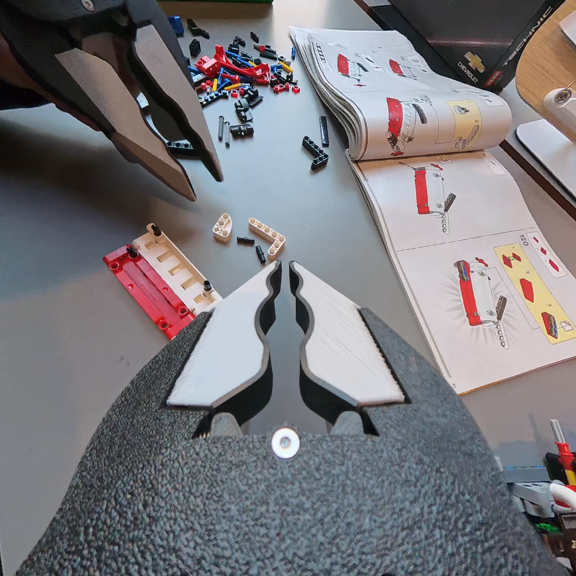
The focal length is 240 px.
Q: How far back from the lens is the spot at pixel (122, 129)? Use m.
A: 0.159 m
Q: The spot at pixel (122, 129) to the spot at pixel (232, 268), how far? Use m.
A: 0.118 m
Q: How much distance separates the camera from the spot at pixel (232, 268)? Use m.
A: 0.212 m
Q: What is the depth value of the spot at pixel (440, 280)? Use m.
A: 0.234 m
